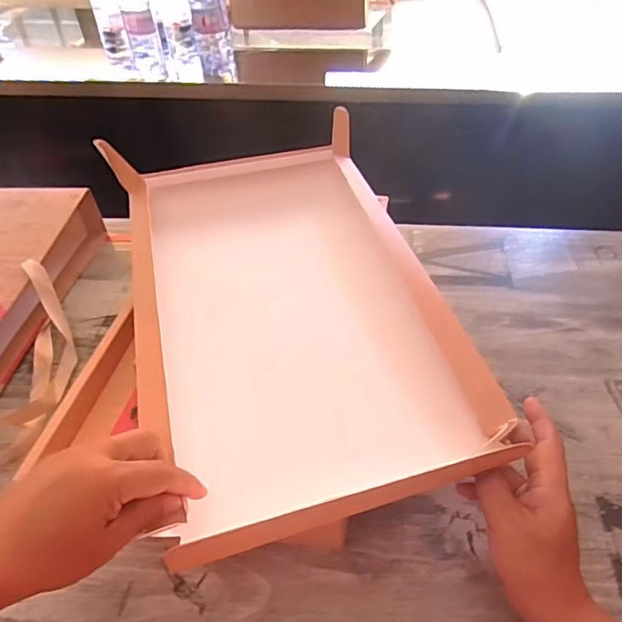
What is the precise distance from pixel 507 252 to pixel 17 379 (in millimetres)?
649

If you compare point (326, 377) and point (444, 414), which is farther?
point (326, 377)

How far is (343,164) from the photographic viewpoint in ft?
2.419

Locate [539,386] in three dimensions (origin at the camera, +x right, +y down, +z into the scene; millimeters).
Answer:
(251, 82, 541)

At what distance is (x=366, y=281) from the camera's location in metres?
0.556

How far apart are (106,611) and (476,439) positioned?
13.09 inches

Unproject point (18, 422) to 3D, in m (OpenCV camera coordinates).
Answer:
(-0.304, 0.117, 0.555)

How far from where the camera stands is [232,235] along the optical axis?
62.1 cm

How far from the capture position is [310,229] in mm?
624

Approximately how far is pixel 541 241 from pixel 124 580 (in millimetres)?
667

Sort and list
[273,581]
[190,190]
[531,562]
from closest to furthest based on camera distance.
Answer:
[531,562] < [273,581] < [190,190]

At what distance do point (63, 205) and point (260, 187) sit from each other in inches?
10.84

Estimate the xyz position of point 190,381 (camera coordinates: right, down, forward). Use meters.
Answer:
(-0.114, 0.067, 0.494)

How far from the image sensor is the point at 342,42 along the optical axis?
46.78 inches

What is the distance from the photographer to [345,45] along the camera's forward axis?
3.972 feet

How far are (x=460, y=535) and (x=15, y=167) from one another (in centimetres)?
234.1

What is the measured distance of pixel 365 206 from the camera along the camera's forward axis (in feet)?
2.128

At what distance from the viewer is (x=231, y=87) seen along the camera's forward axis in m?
1.116

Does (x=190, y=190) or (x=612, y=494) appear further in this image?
(x=190, y=190)

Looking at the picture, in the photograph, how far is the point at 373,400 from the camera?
19.21 inches

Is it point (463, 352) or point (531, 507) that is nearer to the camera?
point (531, 507)

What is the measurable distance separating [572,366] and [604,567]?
229 millimetres

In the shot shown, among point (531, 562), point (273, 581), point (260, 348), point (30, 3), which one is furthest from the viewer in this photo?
point (30, 3)
